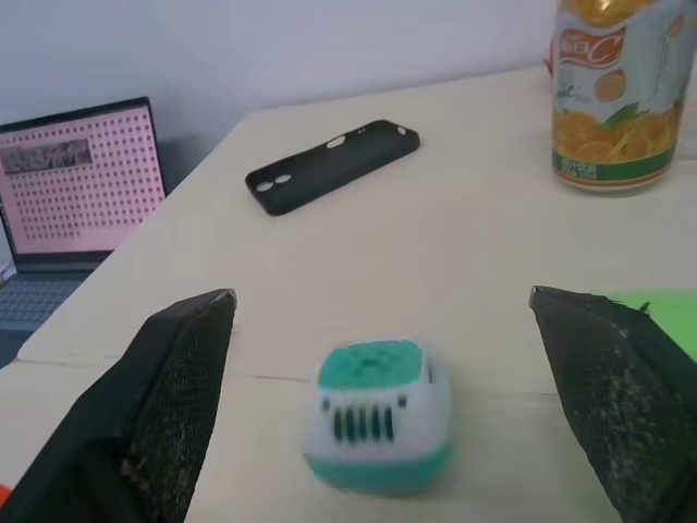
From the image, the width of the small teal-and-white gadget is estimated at 4.9 centimetres.
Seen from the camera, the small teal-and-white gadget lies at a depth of 14.1 centimetres.
